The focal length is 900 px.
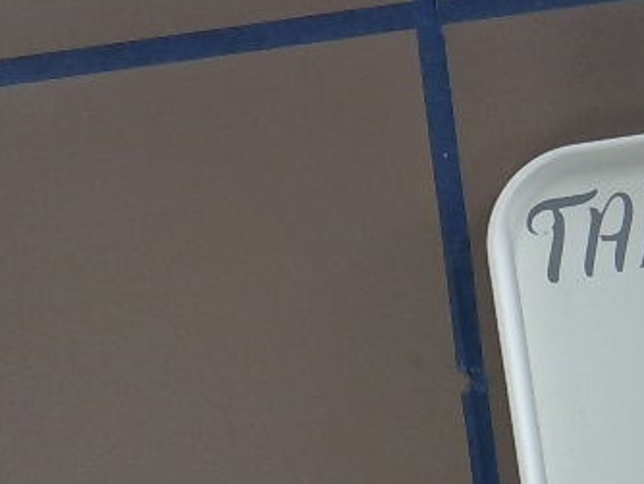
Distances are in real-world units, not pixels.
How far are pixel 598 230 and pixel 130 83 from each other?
0.181 meters

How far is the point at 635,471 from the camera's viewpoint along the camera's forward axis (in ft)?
1.081

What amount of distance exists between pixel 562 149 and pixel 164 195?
146 mm

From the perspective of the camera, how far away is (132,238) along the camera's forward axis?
337 millimetres

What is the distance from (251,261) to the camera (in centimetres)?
33.6

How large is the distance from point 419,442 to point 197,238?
11.3 centimetres

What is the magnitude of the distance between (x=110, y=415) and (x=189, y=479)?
0.127 ft

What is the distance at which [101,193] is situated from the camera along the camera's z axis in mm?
337

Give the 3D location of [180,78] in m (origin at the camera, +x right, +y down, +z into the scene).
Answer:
(-0.052, -0.060, 0.336)

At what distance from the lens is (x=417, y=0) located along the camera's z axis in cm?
33.3

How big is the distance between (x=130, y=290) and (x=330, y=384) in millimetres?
83

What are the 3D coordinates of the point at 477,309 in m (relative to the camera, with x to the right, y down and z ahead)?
(0.058, 0.025, 0.333)

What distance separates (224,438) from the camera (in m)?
0.337

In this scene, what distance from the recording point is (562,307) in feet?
1.082

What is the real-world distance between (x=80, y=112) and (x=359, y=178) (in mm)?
107

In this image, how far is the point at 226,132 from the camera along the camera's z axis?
0.336 meters

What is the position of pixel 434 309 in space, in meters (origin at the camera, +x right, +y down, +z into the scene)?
(0.042, 0.025, 0.334)

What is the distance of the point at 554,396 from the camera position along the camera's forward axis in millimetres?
330
